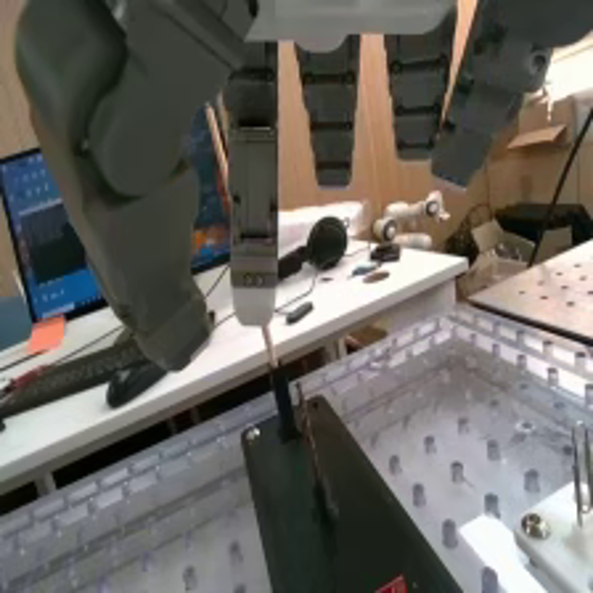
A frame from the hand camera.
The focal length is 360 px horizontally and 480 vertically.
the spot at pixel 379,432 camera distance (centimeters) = 25
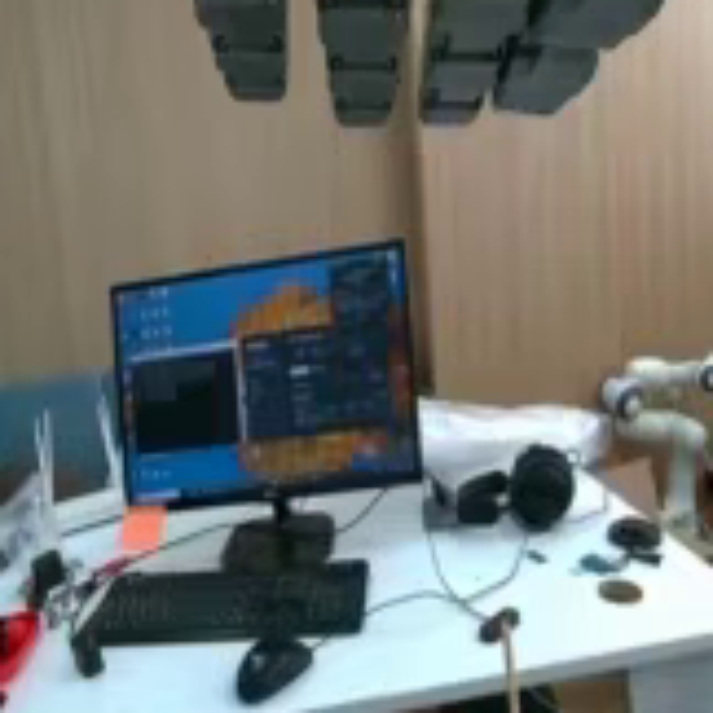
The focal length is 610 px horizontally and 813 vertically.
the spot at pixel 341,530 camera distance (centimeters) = 114
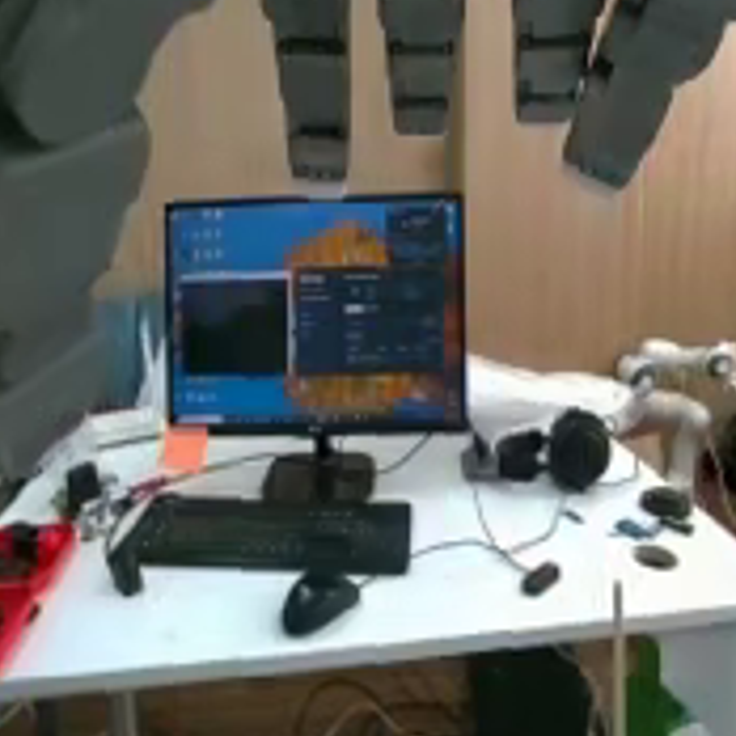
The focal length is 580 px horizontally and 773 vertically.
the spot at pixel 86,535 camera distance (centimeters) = 94
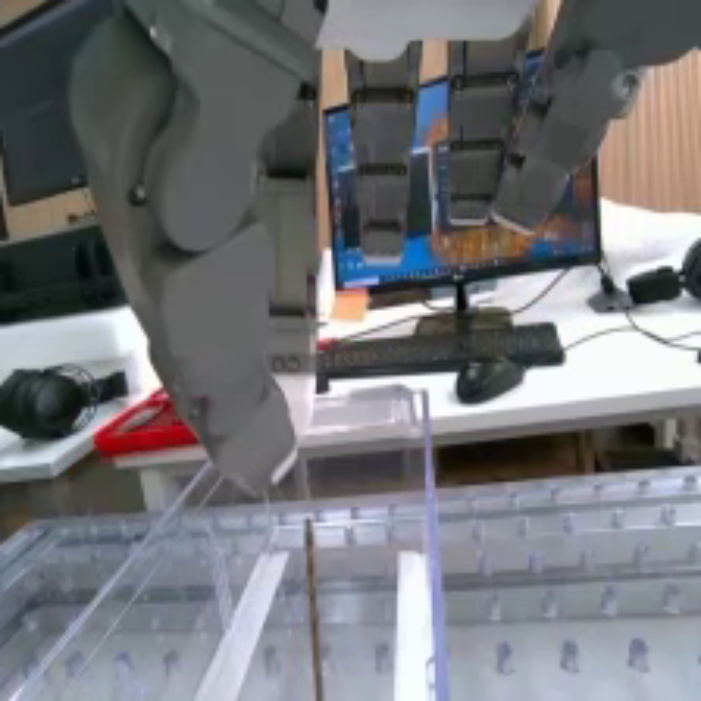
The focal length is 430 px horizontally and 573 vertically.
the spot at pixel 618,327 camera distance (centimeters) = 76
